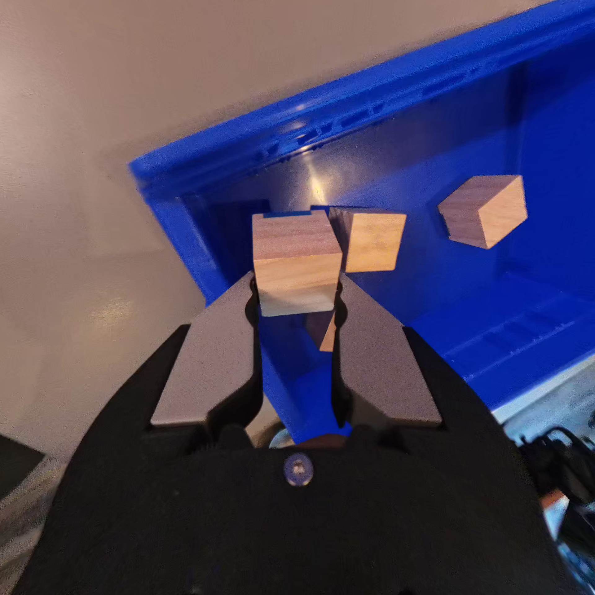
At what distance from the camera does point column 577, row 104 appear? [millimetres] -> 175 millimetres.
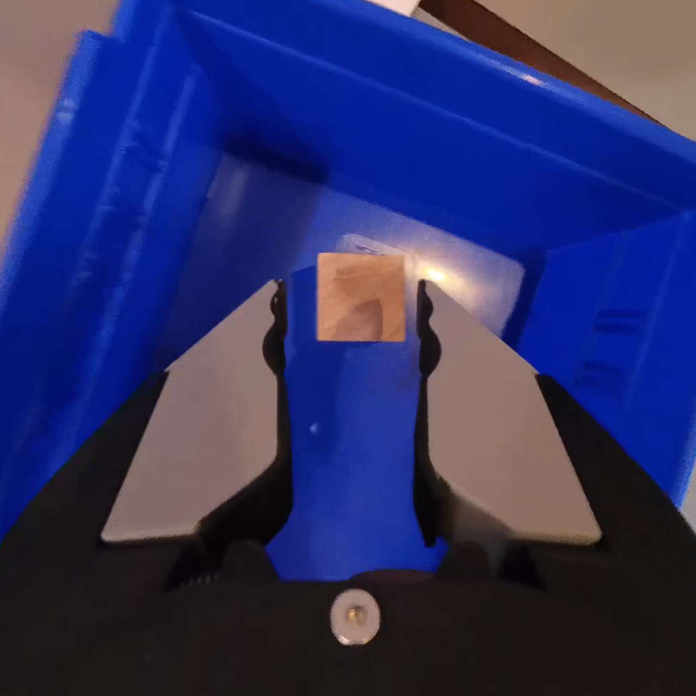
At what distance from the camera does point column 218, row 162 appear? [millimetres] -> 213 millimetres.
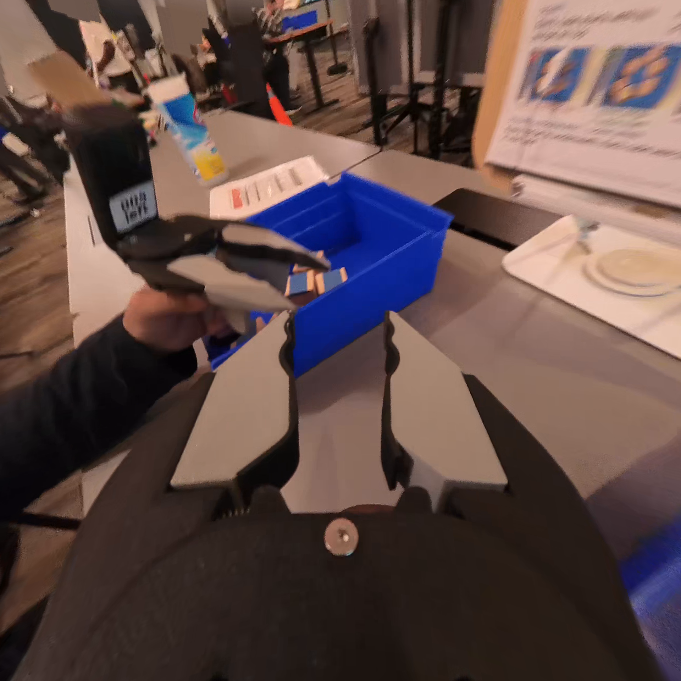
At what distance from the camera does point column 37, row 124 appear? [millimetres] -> 2481 millimetres.
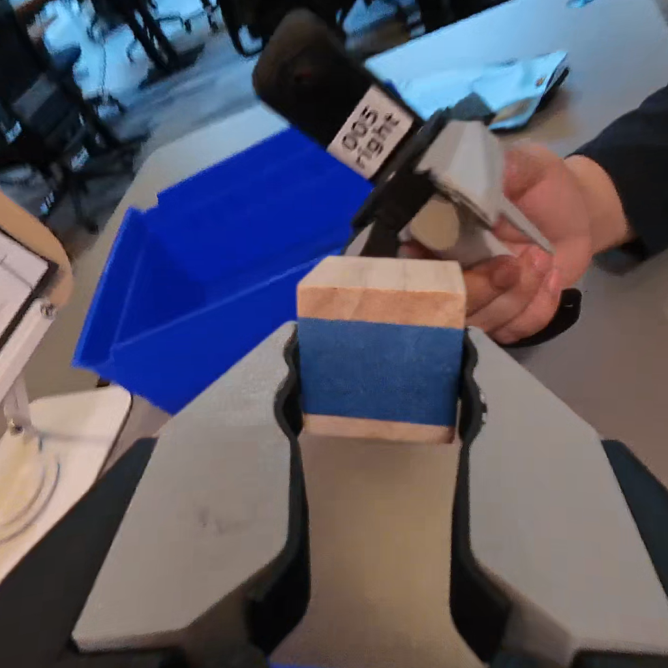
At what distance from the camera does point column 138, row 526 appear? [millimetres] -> 77 millimetres.
